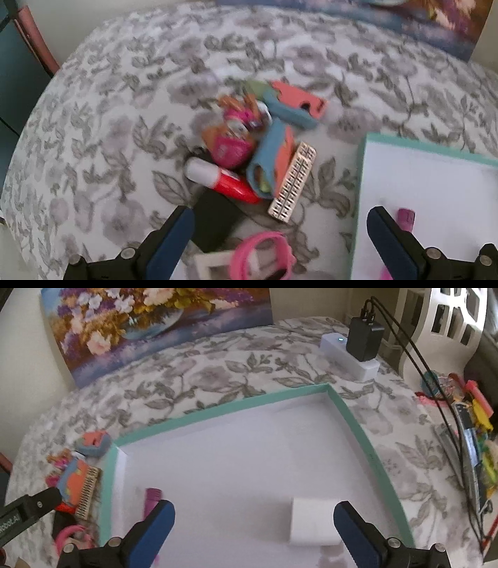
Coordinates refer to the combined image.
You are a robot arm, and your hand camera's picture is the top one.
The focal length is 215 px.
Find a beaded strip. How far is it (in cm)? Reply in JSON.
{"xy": [292, 184], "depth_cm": 19.6}
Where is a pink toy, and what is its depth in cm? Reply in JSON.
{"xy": [233, 142], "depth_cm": 16.9}
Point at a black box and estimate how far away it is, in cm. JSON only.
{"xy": [217, 222], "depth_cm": 16.9}
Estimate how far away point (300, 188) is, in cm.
19.8
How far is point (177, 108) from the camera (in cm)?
25.8
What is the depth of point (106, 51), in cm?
35.0
